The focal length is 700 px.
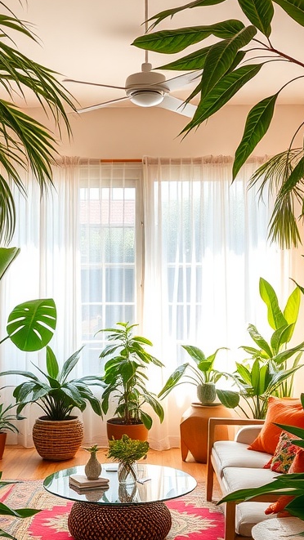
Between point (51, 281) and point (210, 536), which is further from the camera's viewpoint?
point (51, 281)

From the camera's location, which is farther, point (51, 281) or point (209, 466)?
point (51, 281)

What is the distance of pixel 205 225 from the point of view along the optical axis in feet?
20.3

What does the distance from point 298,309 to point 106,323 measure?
1.67 metres

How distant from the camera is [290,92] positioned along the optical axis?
5.94 meters

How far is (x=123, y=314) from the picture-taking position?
624 centimetres

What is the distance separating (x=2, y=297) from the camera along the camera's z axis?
6.18 m

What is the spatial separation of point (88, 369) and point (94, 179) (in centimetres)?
168

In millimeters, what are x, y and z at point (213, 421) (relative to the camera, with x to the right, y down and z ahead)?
(391, 956, 4405)

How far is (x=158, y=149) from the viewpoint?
20.6 feet

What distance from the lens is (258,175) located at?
4.67m

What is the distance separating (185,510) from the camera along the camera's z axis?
4.40 metres

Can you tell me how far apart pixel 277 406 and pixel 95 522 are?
4.39ft

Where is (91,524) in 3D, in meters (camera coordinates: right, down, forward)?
(-0.32, 1.33, 3.61)

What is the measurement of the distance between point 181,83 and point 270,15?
232cm

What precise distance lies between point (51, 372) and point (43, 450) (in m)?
0.64

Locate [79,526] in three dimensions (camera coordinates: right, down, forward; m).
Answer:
(-0.38, 1.36, 3.65)

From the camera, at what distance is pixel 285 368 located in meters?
5.87

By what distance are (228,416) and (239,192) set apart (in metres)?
1.94

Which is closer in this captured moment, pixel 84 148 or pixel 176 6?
pixel 176 6

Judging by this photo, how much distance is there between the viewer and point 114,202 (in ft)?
20.6
